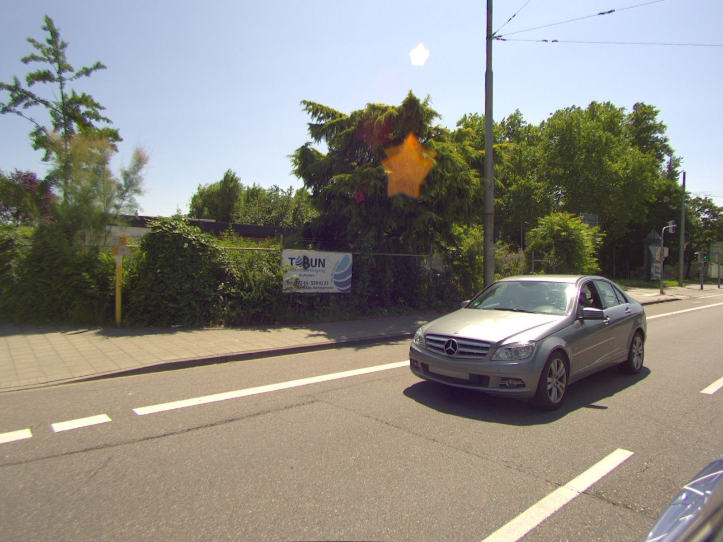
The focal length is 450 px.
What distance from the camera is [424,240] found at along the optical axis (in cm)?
1438

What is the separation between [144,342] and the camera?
26.5ft

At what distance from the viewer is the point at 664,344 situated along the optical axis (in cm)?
944

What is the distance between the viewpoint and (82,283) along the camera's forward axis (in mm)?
9653

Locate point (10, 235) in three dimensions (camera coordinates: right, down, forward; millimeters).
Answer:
(-8666, -838, 10610)

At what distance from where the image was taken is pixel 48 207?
10.2 metres

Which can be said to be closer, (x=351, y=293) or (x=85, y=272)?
(x=85, y=272)

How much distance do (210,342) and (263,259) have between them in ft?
10.7

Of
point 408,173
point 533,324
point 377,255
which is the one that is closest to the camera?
point 533,324

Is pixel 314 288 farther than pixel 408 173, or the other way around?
pixel 408 173

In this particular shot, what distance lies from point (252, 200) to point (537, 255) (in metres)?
28.6

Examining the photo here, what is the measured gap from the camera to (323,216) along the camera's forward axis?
1360 centimetres

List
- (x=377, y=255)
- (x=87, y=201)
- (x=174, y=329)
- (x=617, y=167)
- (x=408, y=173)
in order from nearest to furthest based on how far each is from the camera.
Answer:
(x=174, y=329) → (x=87, y=201) → (x=408, y=173) → (x=377, y=255) → (x=617, y=167)

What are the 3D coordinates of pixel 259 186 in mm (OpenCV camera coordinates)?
(-11184, -8906, 48461)

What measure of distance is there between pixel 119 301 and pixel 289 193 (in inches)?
1261

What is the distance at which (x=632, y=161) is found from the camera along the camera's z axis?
158 feet

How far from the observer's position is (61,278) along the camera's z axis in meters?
9.91

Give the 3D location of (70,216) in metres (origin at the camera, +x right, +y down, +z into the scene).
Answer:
(-6.57, -1.19, 9.79)

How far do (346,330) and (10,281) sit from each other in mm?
8306

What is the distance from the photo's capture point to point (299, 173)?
46.1 feet

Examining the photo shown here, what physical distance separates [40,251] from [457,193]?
11766mm

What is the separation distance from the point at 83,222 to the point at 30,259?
4.86 ft

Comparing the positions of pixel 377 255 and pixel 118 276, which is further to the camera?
pixel 377 255
